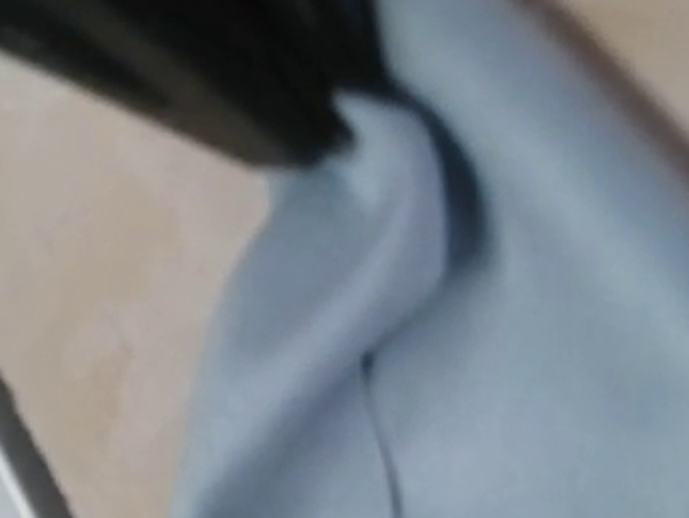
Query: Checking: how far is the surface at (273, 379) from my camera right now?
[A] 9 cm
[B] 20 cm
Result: A
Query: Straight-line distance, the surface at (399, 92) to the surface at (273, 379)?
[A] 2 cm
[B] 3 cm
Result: B
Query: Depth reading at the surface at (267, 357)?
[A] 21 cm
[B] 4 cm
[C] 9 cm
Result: C
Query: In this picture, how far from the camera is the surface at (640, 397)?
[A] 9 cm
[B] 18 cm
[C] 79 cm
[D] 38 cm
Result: A
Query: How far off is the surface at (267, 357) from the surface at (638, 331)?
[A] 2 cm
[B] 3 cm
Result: B
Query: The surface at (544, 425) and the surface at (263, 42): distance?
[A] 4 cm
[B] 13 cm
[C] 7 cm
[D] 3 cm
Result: A
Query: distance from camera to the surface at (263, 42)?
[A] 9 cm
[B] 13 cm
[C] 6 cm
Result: A
